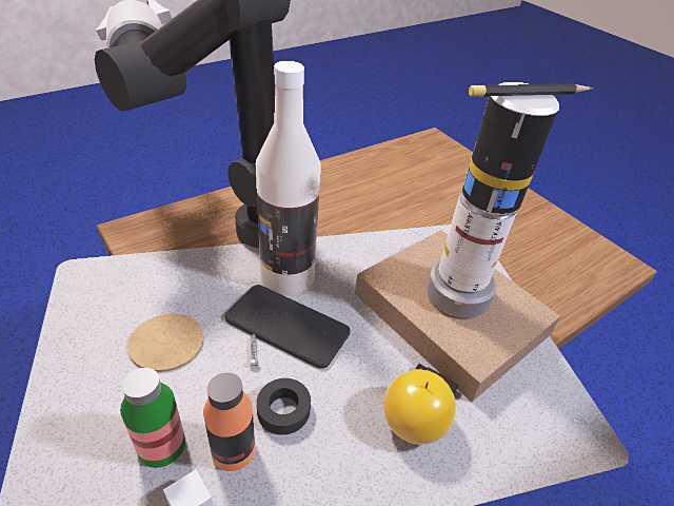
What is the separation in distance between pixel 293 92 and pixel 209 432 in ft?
1.12

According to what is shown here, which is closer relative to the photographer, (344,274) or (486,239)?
(486,239)

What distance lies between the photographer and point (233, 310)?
2.117 feet

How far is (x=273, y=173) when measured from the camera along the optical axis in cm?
55.7

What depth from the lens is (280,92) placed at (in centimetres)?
51.5

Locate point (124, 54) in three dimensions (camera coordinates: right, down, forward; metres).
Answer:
(-0.225, -0.212, 0.540)

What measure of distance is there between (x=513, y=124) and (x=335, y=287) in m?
0.34

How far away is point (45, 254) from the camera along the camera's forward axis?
1.76m

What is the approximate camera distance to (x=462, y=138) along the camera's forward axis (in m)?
2.63

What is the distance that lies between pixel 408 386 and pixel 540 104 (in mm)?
303

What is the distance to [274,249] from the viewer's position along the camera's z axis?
629 mm

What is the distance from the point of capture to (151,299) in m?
0.66

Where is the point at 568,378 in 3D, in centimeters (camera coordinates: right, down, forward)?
(29.2, 15.9, 60.8)

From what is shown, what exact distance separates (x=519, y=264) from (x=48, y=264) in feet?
5.20

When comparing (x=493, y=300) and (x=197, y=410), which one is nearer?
(x=197, y=410)

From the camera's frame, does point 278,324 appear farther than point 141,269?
No

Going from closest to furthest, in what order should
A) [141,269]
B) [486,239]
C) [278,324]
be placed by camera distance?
[486,239], [278,324], [141,269]

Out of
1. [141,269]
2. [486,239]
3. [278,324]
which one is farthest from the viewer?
[141,269]

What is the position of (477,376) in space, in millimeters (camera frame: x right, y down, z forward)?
(160, 141, 554)

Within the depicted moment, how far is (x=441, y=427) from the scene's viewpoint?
49.4 cm

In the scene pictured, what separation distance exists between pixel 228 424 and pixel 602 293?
58.4 centimetres

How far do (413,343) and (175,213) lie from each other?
43.2 cm

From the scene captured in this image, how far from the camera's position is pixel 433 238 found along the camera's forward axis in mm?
733
